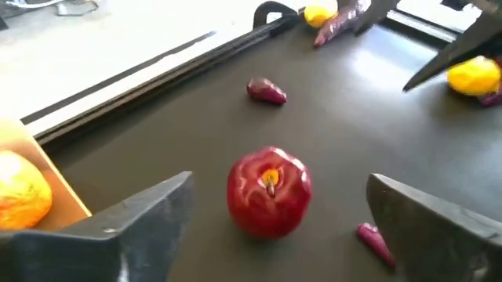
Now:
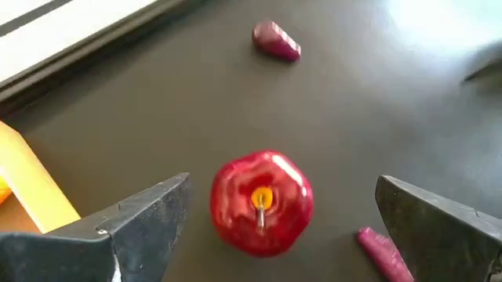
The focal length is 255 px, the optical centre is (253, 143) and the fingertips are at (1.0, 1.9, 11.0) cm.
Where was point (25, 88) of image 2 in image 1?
[59, 136]
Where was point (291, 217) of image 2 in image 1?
[296, 193]
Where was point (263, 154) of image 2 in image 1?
[268, 149]
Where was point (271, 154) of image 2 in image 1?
[275, 147]
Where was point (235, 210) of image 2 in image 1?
[250, 187]
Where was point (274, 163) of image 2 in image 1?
[278, 153]
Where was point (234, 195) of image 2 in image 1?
[249, 177]
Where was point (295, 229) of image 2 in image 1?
[300, 203]
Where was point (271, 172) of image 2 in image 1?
[275, 159]
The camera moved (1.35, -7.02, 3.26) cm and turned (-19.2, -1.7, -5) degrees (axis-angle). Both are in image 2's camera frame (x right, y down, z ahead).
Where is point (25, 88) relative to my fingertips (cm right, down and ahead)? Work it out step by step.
Same point in image 1: (59, 136)
Lens distortion: small
With the camera's turn undone = (59, 136) rotated by (19.2, 1.7, 5) degrees = (61, 29)
Disparity in y = 29 − 88 = -59 px
Pixels from centre = 29 − 143 = -114 px
Depth = (focal length × move down − pixels from centre × move ahead) / disparity = (255 × (-7.02) − (-114) × 3.26) / (-59) = (-1790.1 − (-371.64)) / (-59) = -1418.46 / (-59) = 24.0 cm
Right of the camera ≈ -21.7 cm
Down from the camera ≈ -5.3 cm
Offset = (right, down, depth) − fingertips = (-21.7, -5.3, 24.0) − (1.0, 1.9, 11.0) = (-22.7, -7.2, 13.0) cm
Is that point where the fingertips would close? no
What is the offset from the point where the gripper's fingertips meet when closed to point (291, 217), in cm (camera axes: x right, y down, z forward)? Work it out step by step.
Same point in image 1: (296, 193)
Lens distortion: small
With the camera's turn undone = (296, 193) rotated by (19.2, 1.7, 5) degrees = (303, 111)
Disparity in y = 111 − 217 = -106 px
Pixels from centre = 111 − 143 = -32 px
Depth = (focal length × move down − pixels from centre × move ahead) / disparity = (255 × (-7.02) − (-32) × 3.26) / (-106) = (-1790.1 − (-104.32)) / (-106) = -1685.78 / (-106) = 15.9 cm
Right of the camera = (x − centre x) × depth / focal length = (291 − 253) × 15.9 / 255 = 2.4 cm
Down from the camera = (y − centre y) × depth / focal length = (217 − 143) × 15.9 / 255 = 4.6 cm
Offset = (right, down, depth) − fingertips = (2.4, 4.6, 15.9) − (1.0, 1.9, 11.0) = (1.4, 2.7, 4.9) cm
Is that point where the fingertips would close? no
